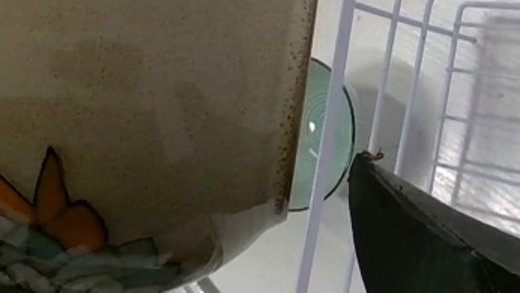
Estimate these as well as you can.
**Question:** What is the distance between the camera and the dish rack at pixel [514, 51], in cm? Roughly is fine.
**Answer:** 36 centimeters.

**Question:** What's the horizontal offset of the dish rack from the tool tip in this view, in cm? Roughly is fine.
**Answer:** Right by 20 centimeters.

